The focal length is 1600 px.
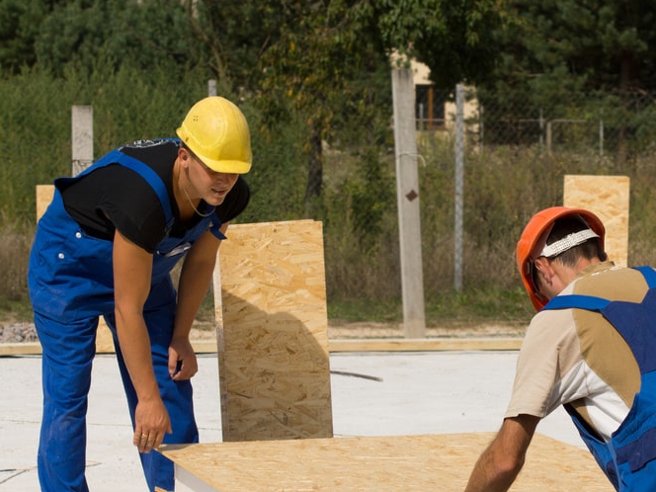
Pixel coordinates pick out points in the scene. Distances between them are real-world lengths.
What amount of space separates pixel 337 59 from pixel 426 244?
11.1ft

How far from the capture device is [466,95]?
64.5 feet

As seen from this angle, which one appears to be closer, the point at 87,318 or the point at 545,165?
the point at 87,318

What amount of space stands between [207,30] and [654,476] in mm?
19407

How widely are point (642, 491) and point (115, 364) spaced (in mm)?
8389

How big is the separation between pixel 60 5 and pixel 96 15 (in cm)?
510

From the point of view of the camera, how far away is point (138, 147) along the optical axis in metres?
5.81

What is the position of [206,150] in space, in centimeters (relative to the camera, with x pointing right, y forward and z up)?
(-40, 544, 32)

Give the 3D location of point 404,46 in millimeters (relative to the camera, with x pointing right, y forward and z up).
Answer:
(951, 19830, 2447)

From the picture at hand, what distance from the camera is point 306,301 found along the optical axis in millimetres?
7121

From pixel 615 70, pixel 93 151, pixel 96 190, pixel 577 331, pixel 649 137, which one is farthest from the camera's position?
pixel 615 70

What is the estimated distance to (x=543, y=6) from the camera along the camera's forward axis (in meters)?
36.5

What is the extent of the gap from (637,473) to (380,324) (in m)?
11.2

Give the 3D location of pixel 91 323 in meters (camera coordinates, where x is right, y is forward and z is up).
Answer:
(-0.87, 6.00, -0.29)

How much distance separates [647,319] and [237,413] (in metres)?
3.39

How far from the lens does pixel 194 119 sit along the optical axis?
548cm

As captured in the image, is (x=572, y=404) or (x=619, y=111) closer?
(x=572, y=404)

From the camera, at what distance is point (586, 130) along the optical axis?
18.2 m

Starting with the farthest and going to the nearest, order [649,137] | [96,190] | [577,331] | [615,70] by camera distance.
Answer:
[615,70]
[649,137]
[96,190]
[577,331]

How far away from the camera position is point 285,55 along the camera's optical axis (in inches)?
754

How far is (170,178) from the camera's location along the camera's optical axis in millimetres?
5627

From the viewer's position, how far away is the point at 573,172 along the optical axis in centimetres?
1765
